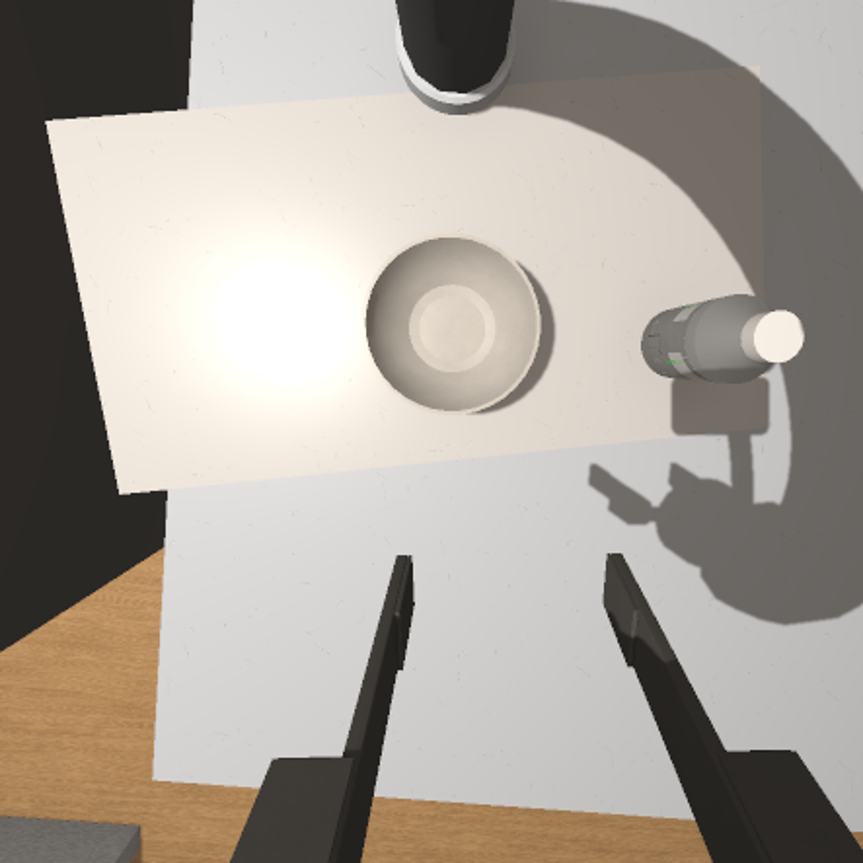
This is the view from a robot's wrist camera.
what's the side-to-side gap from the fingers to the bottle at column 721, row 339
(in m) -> 0.146 m to the right
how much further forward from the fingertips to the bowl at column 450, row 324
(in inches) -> around 11.1 in
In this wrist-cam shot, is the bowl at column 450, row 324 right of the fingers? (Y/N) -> N
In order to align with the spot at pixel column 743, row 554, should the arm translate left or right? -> right
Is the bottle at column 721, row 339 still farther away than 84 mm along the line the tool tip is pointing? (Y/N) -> Y
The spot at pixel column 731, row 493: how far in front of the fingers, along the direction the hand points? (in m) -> around 0.270 m
